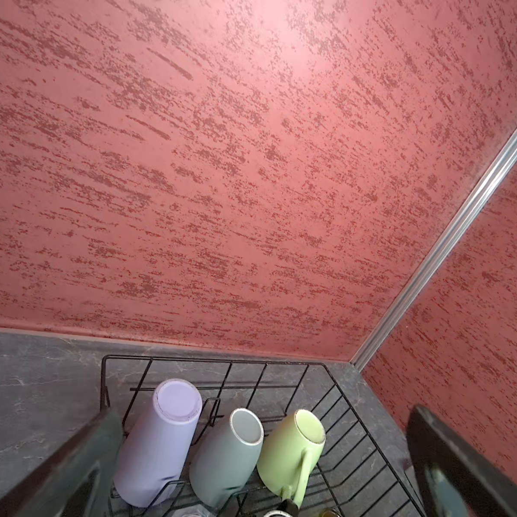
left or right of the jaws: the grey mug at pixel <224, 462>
Should be left.
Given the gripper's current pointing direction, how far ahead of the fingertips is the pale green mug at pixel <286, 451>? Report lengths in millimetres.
The pale green mug at pixel <286, 451> is 203 millimetres ahead.
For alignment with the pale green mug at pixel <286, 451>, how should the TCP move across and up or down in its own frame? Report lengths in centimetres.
To center the pale green mug at pixel <286, 451> on the tool axis, the gripper moves 3.5 centimetres to the right and 35.4 centimetres down.
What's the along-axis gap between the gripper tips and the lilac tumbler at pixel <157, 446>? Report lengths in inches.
The lilac tumbler at pixel <157, 446> is 5.4 inches ahead.
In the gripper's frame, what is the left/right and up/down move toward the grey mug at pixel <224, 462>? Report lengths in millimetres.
To center the grey mug at pixel <224, 462> on the tool axis, the gripper moves 50 millimetres to the left and 301 millimetres down.
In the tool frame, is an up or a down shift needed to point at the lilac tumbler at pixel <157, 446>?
In the gripper's own frame, pointing straight at the lilac tumbler at pixel <157, 446> requires the gripper to move down.
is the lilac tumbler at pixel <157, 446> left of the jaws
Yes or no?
Yes
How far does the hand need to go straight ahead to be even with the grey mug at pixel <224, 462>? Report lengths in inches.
6.2 inches more.
